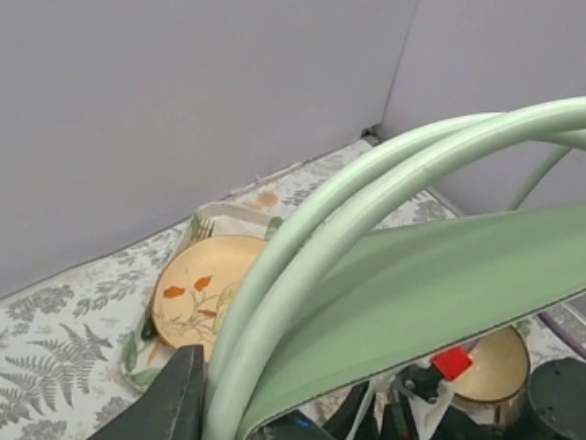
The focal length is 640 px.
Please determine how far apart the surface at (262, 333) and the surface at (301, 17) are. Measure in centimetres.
75.0cm
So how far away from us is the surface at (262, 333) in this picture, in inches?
4.0in
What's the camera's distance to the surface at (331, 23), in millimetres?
845mm
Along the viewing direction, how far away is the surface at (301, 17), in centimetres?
80.5cm
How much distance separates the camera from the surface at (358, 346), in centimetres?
10.5cm
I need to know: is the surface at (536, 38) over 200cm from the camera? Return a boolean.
false
